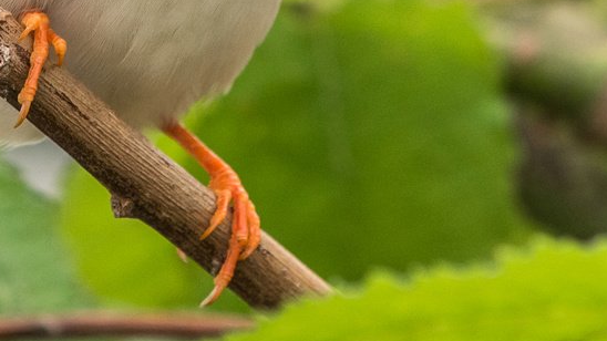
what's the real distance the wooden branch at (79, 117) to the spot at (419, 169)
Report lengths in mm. Roughly 96 mm
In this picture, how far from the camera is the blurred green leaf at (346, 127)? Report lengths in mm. Roughly 384 mm
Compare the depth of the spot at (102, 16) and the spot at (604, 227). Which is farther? The spot at (604, 227)
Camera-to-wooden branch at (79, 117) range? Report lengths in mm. Roughly 298 mm
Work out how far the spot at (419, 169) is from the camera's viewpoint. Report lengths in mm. Roughly 382 mm
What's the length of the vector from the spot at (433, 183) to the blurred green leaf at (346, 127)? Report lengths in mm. Roughly 16 mm
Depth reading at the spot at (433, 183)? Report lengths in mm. Roughly 380 mm
